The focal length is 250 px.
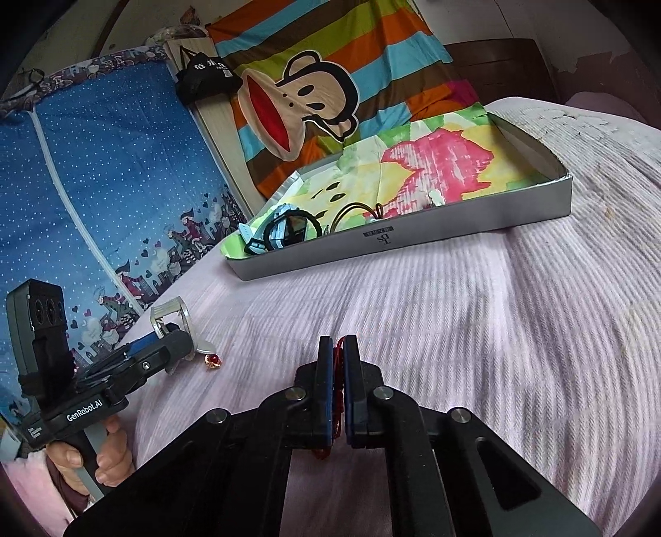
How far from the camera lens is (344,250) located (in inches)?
8.26

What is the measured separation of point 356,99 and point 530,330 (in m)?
1.44

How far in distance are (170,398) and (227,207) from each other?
1.14 m

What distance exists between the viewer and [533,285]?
0.348ft

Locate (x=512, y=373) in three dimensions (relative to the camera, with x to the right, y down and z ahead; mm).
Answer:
(76, 40, 82)

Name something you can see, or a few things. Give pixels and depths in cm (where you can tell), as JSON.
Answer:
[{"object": "printed logo", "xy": [384, 238], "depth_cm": 19.0}, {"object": "clip", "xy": [174, 320]}, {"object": "red cord bracelet", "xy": [339, 355]}]

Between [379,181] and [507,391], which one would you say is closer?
[507,391]

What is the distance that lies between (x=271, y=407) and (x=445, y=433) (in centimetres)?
5.5

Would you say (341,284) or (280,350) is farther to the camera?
(341,284)

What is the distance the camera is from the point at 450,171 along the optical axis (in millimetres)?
246

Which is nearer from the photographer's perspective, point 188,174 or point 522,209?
point 522,209

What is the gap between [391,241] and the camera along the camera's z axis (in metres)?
0.19

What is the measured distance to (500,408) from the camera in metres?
0.07

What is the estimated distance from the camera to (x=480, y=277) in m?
0.13

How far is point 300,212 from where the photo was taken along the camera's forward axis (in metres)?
0.24

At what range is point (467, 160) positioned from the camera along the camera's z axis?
24.7cm

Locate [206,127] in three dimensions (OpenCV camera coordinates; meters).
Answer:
(-0.677, -0.815, 1.067)

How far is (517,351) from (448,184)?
0.640ft
